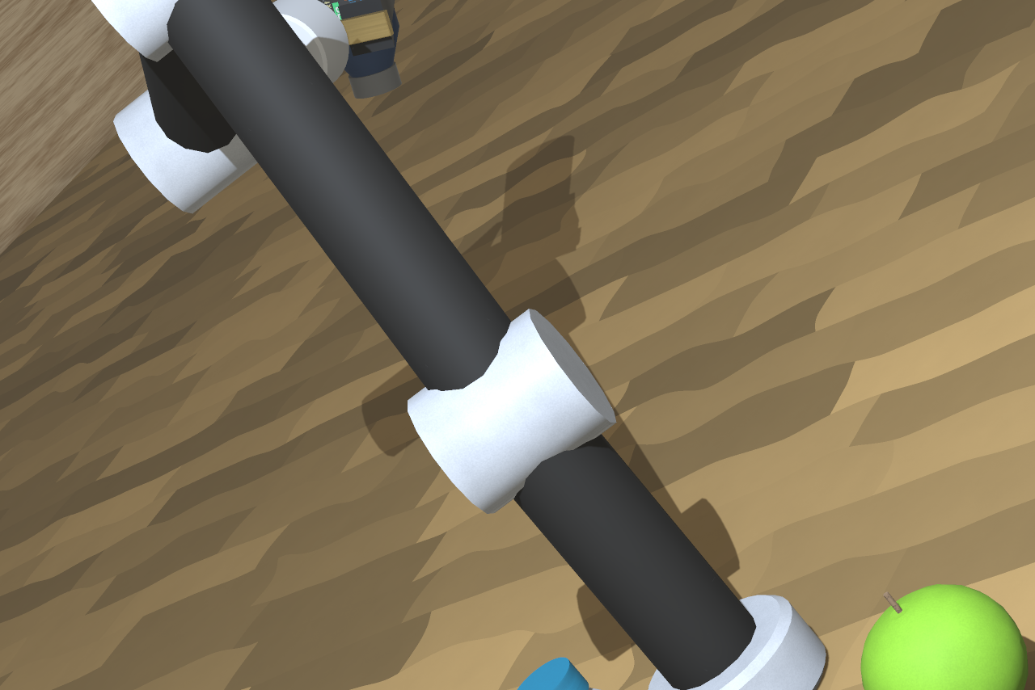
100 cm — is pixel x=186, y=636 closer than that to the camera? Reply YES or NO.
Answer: NO
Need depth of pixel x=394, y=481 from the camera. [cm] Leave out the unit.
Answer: 197
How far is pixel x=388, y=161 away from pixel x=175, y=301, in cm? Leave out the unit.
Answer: 183
